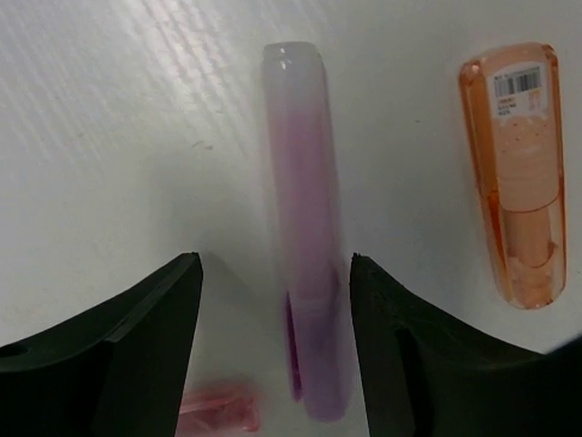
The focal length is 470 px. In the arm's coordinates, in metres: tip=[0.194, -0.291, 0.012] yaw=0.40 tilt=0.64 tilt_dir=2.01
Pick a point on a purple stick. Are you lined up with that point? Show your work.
Purple stick: pixel (306, 232)
Where the gripper would land if lowered vertically: (273, 260)
Offset right in the image ≈ 0.011 m
Offset up in the image ≈ 0.011 m
Image right, in the arm's axes = (cos(yaw), sin(yaw)) = (cos(0.40), sin(0.40)) = (0.921, 0.389)
Image up, in the arm's axes = (-sin(yaw), cos(yaw)) = (-0.389, 0.921)
Move = offset right × image right + offset up × image up = 0.011 × (0.921, 0.389) + 0.011 × (-0.389, 0.921) = (0.006, 0.014) m
Target = tip + move = (0.194, -0.291) + (0.006, 0.014) = (0.200, -0.277) m
Length of the move = √(0.006² + 0.014²) = 0.015 m
Lined up (within 0.02 m)? 0.015 < 0.02, so yes
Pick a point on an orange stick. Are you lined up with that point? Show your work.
Orange stick: pixel (511, 172)
Where the gripper would land if lowered vertically: (273, 260)
Offset right in the image ≈ 0.072 m
Offset up in the image ≈ 0.030 m
Image right, in the arm's axes = (cos(yaw), sin(yaw)) = (cos(0.40), sin(0.40)) = (0.921, 0.389)
Image up, in the arm's axes = (-sin(yaw), cos(yaw)) = (-0.389, 0.921)
Move = offset right × image right + offset up × image up = 0.072 × (0.921, 0.389) + 0.030 × (-0.389, 0.921) = (0.055, 0.056) m
Target = tip + move = (0.194, -0.291) + (0.055, 0.056) = (0.249, -0.235) m
Length of the move = √(0.055² + 0.056²) = 0.078 m
Lined up (within 0.02 m)? 0.078 ≥ 0.02, so no
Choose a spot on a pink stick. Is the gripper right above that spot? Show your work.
Pink stick: pixel (211, 414)
Where the gripper would land if lowered vertically: (273, 260)
Offset right in the image ≈ -0.022 m
Offset up in the image ≈ -0.055 m
Image right, in the arm's axes = (cos(yaw), sin(yaw)) = (cos(0.40), sin(0.40)) = (0.921, 0.389)
Image up, in the arm's axes = (-sin(yaw), cos(yaw)) = (-0.389, 0.921)
Move = offset right × image right + offset up × image up = -0.022 × (0.921, 0.389) + (-0.055) × (-0.389, 0.921) = (0.001, -0.059) m
Target = tip + move = (0.194, -0.291) + (0.001, -0.059) = (0.195, -0.350) m
Length of the move = √(0.001² + (-0.059)²) = 0.059 m
Lined up (within 0.02 m)? 0.059 ≥ 0.02, so no
